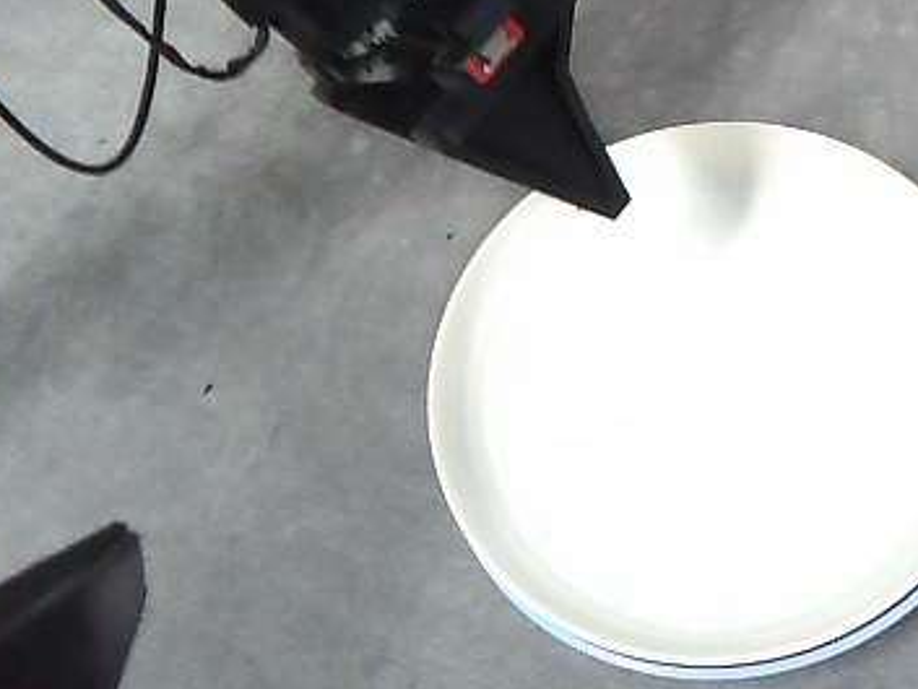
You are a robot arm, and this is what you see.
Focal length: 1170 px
Seen from my wrist camera, is the blue plate located at 765,669 above or below my line, and how far (metres)? 0.178 m down
Would you say the white plate located at 719,386 is less than 0.21 m from the gripper's fingertips? Return a boolean. false
how far do the fingers have to go forward to get to the blue plate located at 765,669
Report lengths in metres. around 0.196 m
Operator check: the blue plate located at 765,669 left or right of TCP? right
